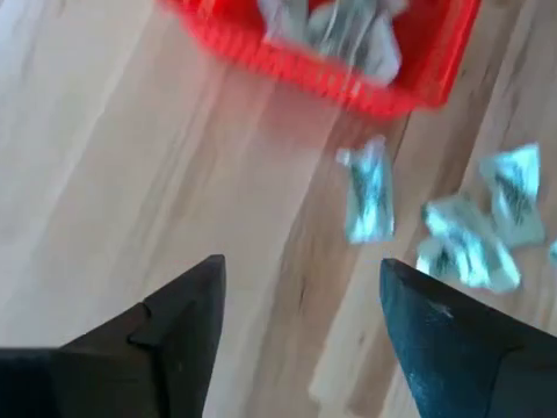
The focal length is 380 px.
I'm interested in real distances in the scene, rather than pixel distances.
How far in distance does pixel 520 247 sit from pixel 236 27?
0.702 feet

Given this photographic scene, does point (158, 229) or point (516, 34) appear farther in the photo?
point (516, 34)

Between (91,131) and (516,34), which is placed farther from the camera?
(516,34)

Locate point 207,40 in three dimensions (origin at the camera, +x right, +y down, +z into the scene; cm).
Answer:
(-4.2, -9.9, 22.0)

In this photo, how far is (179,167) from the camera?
0.754ft

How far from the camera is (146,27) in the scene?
24.0 centimetres

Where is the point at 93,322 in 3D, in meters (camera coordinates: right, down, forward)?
(-0.107, 0.066, 0.214)

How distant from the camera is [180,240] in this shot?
224 millimetres

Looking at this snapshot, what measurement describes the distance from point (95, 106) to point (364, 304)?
205 millimetres

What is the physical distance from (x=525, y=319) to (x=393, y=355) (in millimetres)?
86

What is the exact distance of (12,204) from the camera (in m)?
0.220

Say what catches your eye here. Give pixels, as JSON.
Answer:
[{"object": "bin", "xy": [410, 86]}]

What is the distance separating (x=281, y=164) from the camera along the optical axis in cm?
23.4

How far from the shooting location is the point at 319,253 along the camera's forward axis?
0.228 m

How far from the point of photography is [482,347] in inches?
2.52

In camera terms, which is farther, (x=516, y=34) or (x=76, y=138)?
(x=516, y=34)

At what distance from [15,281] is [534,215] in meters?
0.318

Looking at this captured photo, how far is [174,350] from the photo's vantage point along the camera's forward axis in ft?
0.211
